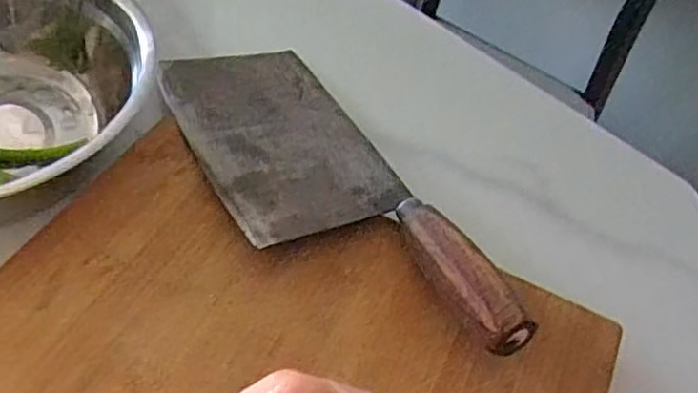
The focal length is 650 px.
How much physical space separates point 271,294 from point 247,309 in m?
0.014

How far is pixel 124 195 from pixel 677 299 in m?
0.348

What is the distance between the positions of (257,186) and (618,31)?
2.532ft

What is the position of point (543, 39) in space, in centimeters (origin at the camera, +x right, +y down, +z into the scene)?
(31.3, -25.3, 104.8)

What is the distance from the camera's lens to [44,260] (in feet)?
1.079

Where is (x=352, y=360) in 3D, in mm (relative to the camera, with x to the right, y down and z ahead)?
(2, 79, 315)

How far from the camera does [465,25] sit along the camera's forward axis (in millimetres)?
1117

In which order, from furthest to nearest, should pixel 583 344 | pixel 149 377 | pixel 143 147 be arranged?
pixel 143 147, pixel 583 344, pixel 149 377

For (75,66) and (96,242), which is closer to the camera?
(96,242)

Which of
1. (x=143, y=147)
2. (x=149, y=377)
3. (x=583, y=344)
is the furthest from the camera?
(x=143, y=147)

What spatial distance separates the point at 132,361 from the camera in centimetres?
30.0

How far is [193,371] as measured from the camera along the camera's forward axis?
30.0 centimetres

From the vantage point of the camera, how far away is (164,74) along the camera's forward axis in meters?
0.439

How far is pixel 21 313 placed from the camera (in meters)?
0.309

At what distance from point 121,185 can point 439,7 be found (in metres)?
0.863

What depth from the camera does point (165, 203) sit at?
1.169 feet

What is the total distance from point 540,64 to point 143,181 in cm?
85.2

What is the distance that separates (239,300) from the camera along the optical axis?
32.3 centimetres

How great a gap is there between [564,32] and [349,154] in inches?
29.03

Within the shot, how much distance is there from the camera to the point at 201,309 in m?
0.319

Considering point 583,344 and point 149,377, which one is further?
point 583,344

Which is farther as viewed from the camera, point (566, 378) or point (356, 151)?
point (356, 151)

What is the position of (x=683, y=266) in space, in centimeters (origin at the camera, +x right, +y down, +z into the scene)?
(21.3, 4.5, 41.4)
